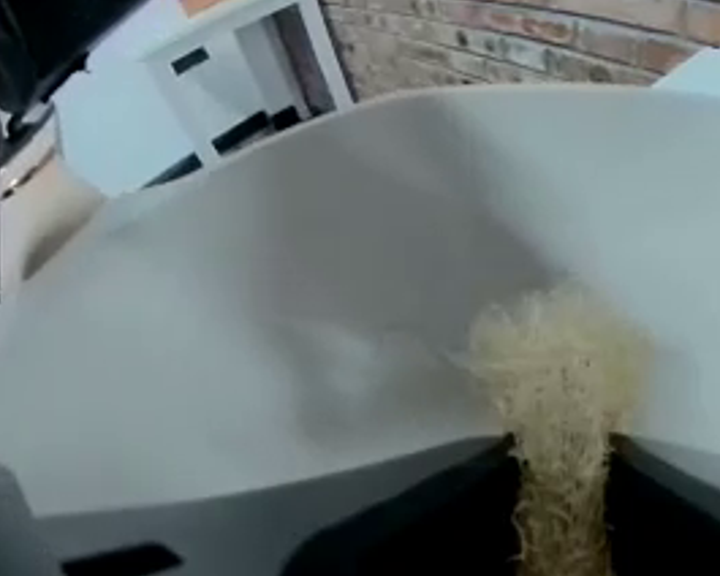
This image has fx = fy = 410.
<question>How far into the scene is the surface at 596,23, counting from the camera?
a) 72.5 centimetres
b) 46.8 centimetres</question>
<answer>b</answer>
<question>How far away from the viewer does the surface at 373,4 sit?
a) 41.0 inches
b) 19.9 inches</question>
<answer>a</answer>
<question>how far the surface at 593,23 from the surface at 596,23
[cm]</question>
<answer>0.6 centimetres</answer>
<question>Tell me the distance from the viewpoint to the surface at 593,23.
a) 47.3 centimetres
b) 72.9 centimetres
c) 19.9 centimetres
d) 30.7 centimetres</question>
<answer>a</answer>
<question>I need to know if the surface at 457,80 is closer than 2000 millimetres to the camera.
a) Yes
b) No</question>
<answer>a</answer>
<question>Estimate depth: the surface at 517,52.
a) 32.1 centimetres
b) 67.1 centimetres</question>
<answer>b</answer>
